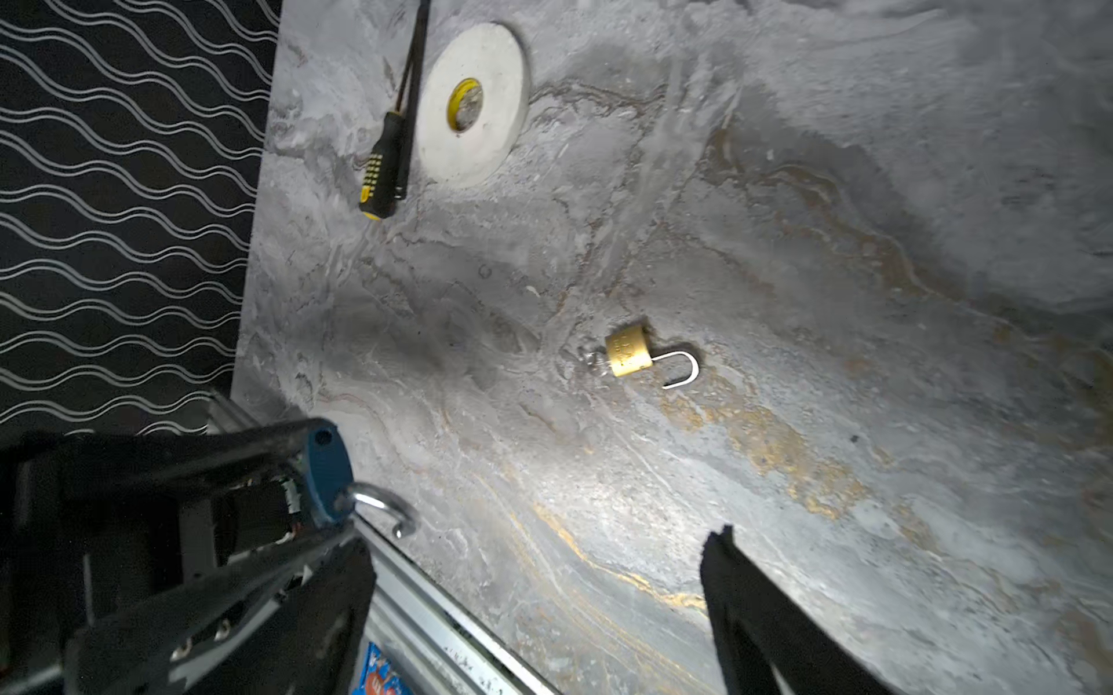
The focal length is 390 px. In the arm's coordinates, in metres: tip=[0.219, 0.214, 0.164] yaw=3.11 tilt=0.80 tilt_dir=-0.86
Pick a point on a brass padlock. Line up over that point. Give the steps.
Brass padlock: at (628, 351)
Spot straight below the gripper: (688, 453)
Error right in the picture ~ -0.030 m
Error up in the picture ~ 0.055 m
Picture right, in the arm's axes = (cos(yaw), sin(yaw)) = (cos(3.11), sin(3.11)) = (-1.000, 0.032)
Picture up, in the arm's axes = (-sin(yaw), cos(yaw)) = (-0.032, -1.000)
Move = error right * picture right + error up * picture up = -0.030 * (-1.000, 0.032) + 0.055 * (-0.032, -1.000) = (0.028, -0.056) m
Goal = tip + move = (0.219, 0.214) + (0.028, -0.056) = (0.247, 0.158) m
Distance to move = sqrt(0.028**2 + (-0.056)**2) = 0.063 m
Lined up to begin with (within 0.02 m)? 0.063 >= 0.02, so no
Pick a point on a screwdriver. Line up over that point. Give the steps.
Screwdriver: at (388, 165)
Spot straight below the gripper: (688, 453)
Error right in the picture ~ -0.252 m
Error up in the picture ~ 0.225 m
Picture right, in the arm's axes = (cos(yaw), sin(yaw)) = (cos(3.11), sin(3.11)) = (-1.000, 0.032)
Picture up, in the arm's axes = (-sin(yaw), cos(yaw)) = (-0.032, -1.000)
Move = error right * picture right + error up * picture up = -0.252 * (-1.000, 0.032) + 0.225 * (-0.032, -1.000) = (0.245, -0.233) m
Goal = tip + move = (0.219, 0.214) + (0.245, -0.233) = (0.464, -0.019) m
Distance to move = sqrt(0.245**2 + (-0.233)**2) = 0.338 m
Lined up to begin with (within 0.02 m)? 0.338 >= 0.02, so no
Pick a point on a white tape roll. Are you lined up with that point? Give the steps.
White tape roll: at (461, 157)
Spot straight below the gripper: (688, 453)
Error right in the picture ~ -0.165 m
Error up in the picture ~ 0.208 m
Picture right, in the arm's axes = (cos(yaw), sin(yaw)) = (cos(3.11), sin(3.11)) = (-1.000, 0.032)
Picture up, in the arm's axes = (-sin(yaw), cos(yaw)) = (-0.032, -1.000)
Move = error right * picture right + error up * picture up = -0.165 * (-1.000, 0.032) + 0.208 * (-0.032, -1.000) = (0.158, -0.213) m
Goal = tip + move = (0.219, 0.214) + (0.158, -0.213) = (0.377, 0.001) m
Distance to move = sqrt(0.158**2 + (-0.213)**2) = 0.265 m
Lined up (within 0.02 m)? 0.265 >= 0.02, so no
